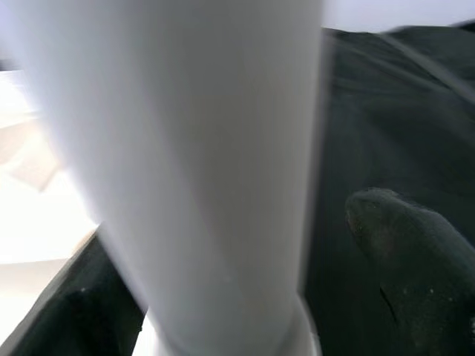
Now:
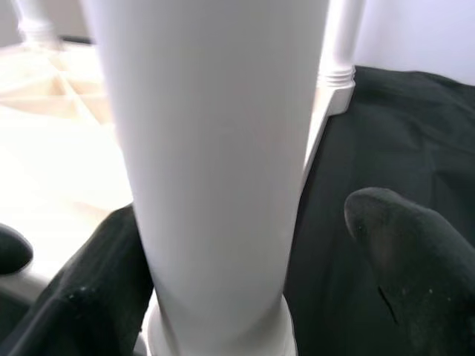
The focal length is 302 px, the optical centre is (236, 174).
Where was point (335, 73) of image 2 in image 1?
hidden
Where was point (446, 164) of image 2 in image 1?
[364, 107]
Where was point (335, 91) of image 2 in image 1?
hidden
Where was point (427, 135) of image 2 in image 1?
[340, 86]
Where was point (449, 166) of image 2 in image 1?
[367, 108]
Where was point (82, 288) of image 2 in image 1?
on the gripper
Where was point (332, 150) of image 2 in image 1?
hidden
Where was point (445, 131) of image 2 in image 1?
[352, 78]
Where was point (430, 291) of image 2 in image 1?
on the gripper
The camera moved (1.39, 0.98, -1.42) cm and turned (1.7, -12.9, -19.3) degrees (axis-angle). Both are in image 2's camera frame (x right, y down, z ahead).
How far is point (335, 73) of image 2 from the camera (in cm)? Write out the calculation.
Same point in image 1: hidden, so can't triangulate
Depth by eye ≈ 36.3 cm
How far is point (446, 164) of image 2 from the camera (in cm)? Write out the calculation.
Same point in image 1: (364, 107)
Lens distortion: small
Corrected for the turn = (364, 107) rotated by (-1.7, 12.9, 19.3) degrees = (469, 172)
Disparity in x = 469 - 446 = 23 px
Pixels from centre = 469 - 236 = 233 px
Depth = (focal length * move right - pixels from centre * move ahead) / disparity = (302 * 1.39 - 233 * (-1.42)) / 23 = (419.78 - (-330.86)) / 23 = 750.64 / 23 = 32.6 cm
